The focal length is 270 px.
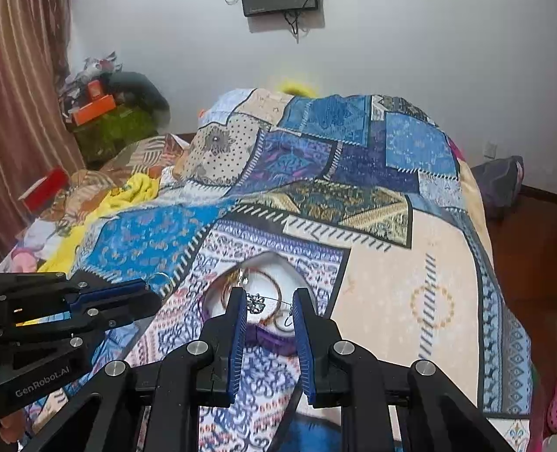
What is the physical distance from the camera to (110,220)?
15.82 inches

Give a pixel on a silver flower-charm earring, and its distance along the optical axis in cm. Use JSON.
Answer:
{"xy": [258, 303], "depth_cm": 23.2}

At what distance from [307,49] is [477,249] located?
133.1 cm

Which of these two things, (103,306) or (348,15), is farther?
(348,15)

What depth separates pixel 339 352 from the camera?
75 mm

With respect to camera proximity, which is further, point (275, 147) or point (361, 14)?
point (361, 14)

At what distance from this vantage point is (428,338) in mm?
214

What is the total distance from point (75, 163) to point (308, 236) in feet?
6.376

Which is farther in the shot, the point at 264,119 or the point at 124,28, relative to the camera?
the point at 124,28

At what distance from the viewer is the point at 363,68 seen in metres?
1.196

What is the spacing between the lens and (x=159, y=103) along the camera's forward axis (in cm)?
155.7

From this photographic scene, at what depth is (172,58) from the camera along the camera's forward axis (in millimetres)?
1392

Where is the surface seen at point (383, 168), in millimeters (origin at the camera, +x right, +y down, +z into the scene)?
(251, -136, 595)

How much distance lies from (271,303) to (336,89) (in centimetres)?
140.0

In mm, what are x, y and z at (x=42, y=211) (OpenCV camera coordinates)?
(-958, -66, 778)

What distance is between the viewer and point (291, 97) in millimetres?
800

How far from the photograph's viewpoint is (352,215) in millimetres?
335

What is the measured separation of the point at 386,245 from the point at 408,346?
13.1cm
